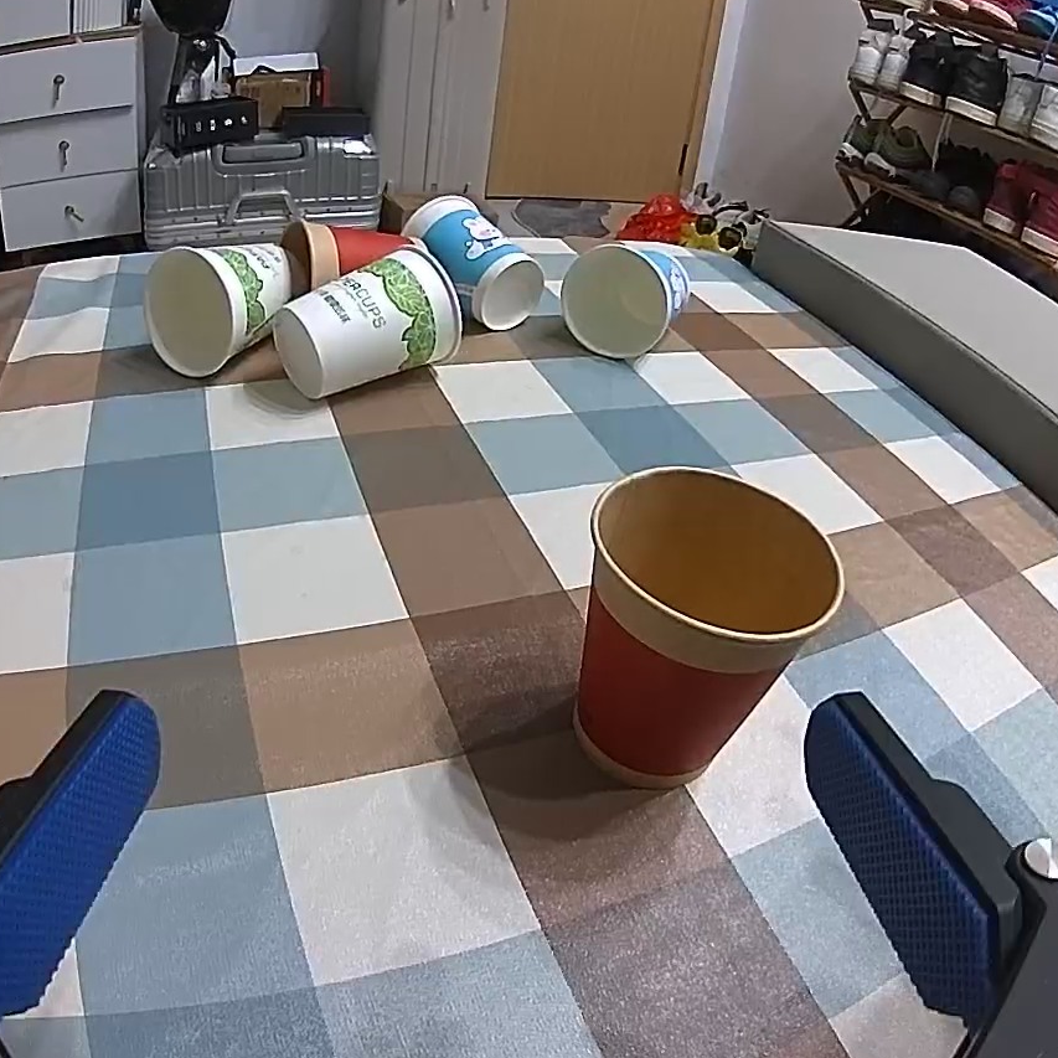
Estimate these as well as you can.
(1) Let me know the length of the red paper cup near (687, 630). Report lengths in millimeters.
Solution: 92 millimeters
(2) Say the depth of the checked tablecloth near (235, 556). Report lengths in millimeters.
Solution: 290 millimeters
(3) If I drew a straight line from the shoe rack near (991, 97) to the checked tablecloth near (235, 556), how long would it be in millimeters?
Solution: 1573 millimeters
